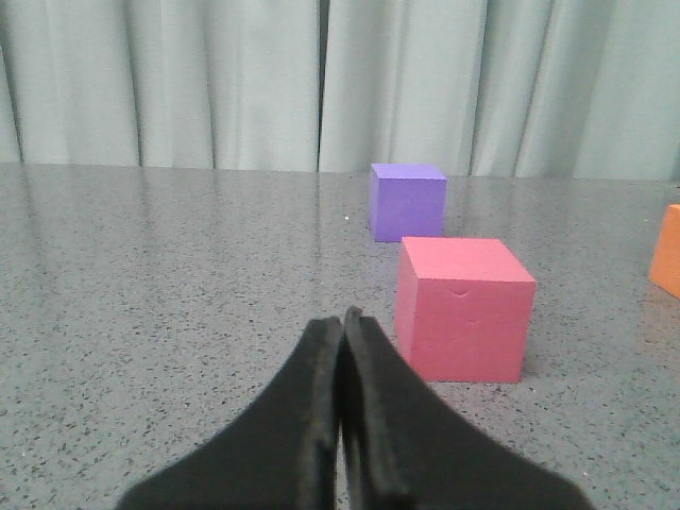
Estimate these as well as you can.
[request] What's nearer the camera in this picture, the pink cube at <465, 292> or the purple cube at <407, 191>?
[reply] The pink cube
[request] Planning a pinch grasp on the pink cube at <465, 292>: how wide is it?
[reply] 7.9 cm
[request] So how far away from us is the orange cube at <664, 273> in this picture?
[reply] 39.7 cm
